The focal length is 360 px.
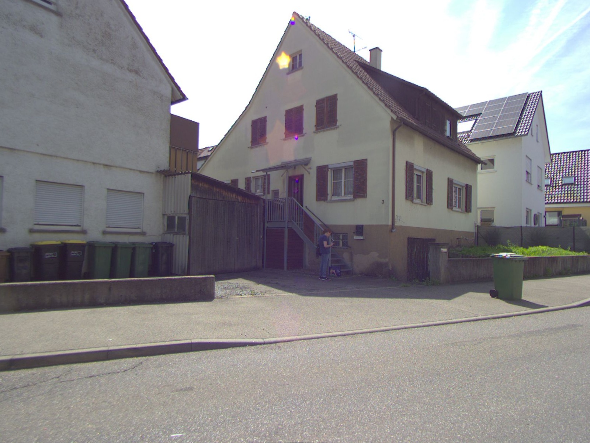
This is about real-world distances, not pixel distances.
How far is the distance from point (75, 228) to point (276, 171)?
8.04 meters

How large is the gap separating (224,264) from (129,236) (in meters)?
3.30

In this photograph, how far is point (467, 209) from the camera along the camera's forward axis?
1803 centimetres

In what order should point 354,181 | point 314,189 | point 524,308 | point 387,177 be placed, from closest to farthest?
point 524,308, point 387,177, point 354,181, point 314,189

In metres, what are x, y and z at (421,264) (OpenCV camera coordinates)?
(4.94, 1.60, 14.11)

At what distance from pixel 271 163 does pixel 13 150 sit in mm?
9274

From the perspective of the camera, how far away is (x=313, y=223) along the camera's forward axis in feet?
42.6

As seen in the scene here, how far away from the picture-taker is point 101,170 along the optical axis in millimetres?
11076

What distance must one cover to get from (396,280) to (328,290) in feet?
11.4

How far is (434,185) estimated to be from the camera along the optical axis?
15.2m

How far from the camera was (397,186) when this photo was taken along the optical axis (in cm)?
1280

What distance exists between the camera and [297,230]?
44.7ft

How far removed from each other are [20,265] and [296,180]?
9.88 m

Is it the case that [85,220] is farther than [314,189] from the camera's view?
No

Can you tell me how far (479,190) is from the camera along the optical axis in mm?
21342

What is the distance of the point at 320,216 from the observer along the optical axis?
559 inches

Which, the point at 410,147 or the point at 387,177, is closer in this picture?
the point at 387,177

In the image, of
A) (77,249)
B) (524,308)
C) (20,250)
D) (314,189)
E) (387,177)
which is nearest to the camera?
(524,308)

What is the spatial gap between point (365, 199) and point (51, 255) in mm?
9533

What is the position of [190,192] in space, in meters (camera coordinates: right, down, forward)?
(-3.42, -0.90, 11.91)

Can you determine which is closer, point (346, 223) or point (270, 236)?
point (346, 223)

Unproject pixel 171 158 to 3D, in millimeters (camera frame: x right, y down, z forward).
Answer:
(-4462, -2203, 13176)

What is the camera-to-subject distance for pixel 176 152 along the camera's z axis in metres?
13.4
